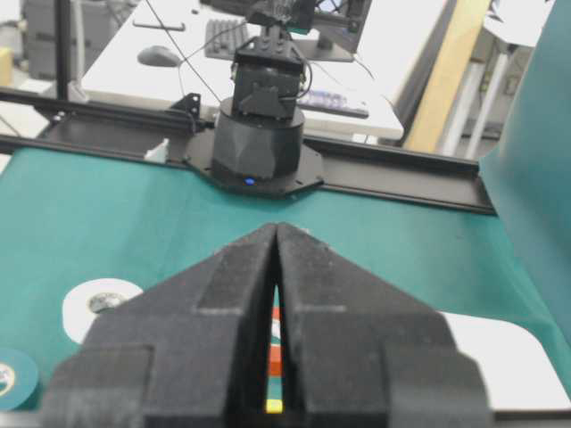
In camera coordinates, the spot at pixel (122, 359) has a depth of 7.9 centimeters.
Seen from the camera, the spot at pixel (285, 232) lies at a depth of 14.6 centimeters.
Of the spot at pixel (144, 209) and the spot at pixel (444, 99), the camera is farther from the spot at pixel (444, 99).
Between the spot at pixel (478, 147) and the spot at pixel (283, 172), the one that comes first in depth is the spot at pixel (283, 172).
